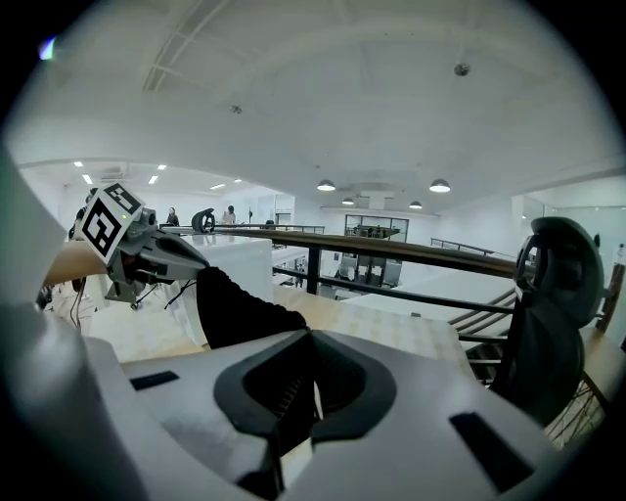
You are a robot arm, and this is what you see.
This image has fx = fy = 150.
farther from camera (the spot at (401, 337) vs the spot at (355, 159)) ... the spot at (355, 159)
the spot at (256, 291) camera range ... 0.45 meters
the spot at (364, 171) depth from viewpoint ... 4.35 meters
the spot at (355, 159)–the spot at (384, 234) distance ... 4.02 meters
the spot at (384, 234) depth from viewpoint ... 6.64 meters
